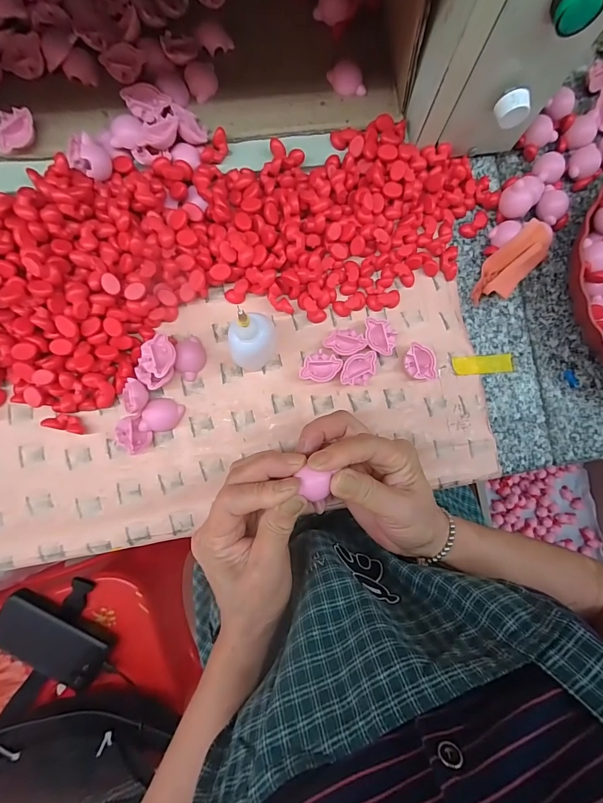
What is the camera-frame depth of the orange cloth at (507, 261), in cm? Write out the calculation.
Edges: (548, 224), (475, 303)
True size across the line of sight ≈ 10.1 cm
Size in the image = √((548 - 475)² + (303 - 224)²) = 108 px
Focal length ≈ 370 px
Distance from the camera = focal length · true size / size in the image = 370 · 10.1 / 108 = 34.6 cm
